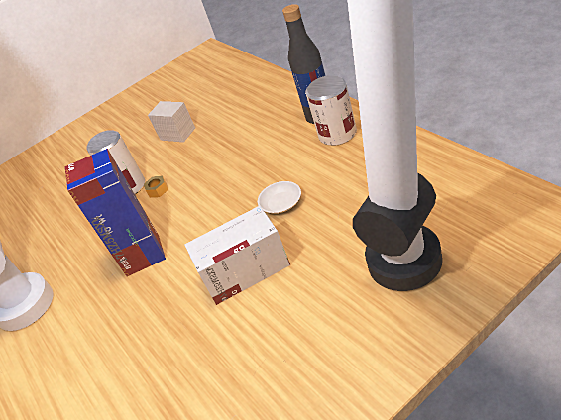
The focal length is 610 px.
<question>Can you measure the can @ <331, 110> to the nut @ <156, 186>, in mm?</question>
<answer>Roughly 361 mm</answer>
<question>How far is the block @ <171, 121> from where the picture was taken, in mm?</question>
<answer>Roughly 1241 mm</answer>
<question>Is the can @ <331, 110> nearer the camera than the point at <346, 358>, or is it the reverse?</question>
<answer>The point at <346, 358></answer>
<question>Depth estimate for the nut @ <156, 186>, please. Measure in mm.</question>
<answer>Roughly 1152 mm</answer>
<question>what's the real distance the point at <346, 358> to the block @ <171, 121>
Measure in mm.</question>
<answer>Roughly 659 mm</answer>
